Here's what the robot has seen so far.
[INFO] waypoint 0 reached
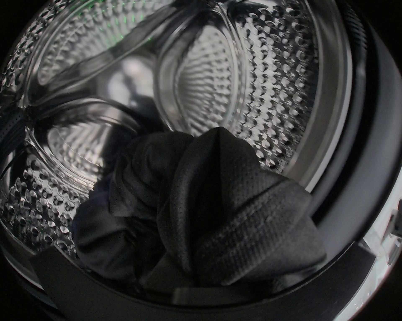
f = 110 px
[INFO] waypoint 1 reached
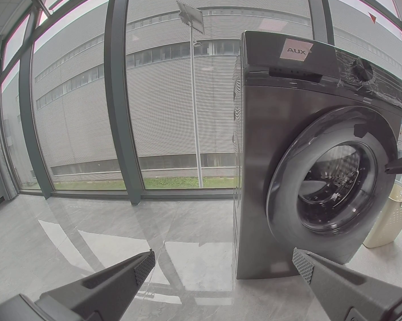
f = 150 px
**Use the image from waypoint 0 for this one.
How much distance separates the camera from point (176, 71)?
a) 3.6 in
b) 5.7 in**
b) 5.7 in

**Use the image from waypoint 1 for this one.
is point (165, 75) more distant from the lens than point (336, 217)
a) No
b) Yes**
b) Yes

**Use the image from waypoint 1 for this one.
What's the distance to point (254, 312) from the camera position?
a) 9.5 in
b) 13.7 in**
b) 13.7 in

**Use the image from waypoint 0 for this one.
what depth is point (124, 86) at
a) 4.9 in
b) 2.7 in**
a) 4.9 in

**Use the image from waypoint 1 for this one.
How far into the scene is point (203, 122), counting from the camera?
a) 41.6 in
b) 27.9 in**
a) 41.6 in

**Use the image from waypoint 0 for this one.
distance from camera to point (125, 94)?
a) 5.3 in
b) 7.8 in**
a) 5.3 in

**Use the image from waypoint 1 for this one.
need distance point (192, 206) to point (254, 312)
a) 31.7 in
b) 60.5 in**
a) 31.7 in

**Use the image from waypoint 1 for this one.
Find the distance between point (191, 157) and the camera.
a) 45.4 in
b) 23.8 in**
a) 45.4 in

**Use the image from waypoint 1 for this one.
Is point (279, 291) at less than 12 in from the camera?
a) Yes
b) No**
b) No

